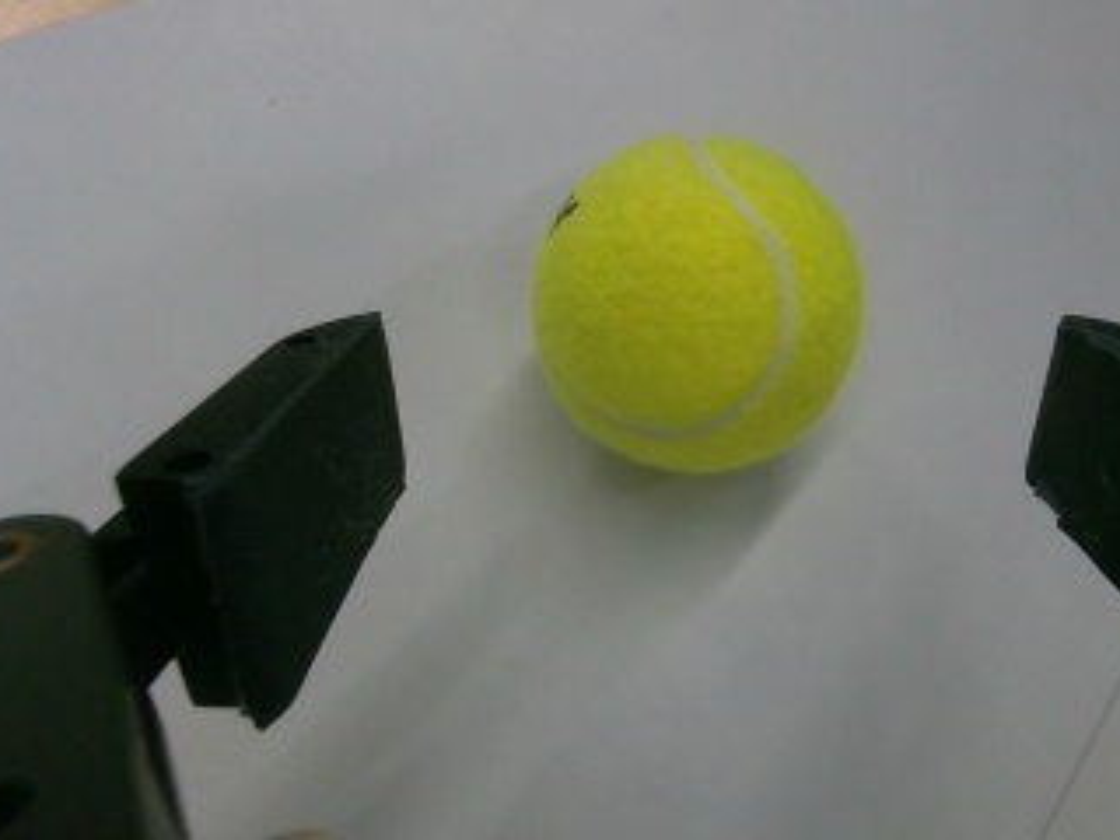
Query: What width must the gripper clear to close on the tennis ball?
a: 9.6in b: 1.2in c: 2.4in d: 4.8in
Result: c
Query: How far back from the lens is the tennis ball?
a: 7.1in b: 4.9in c: 14.6in d: 10.2in
Result: b
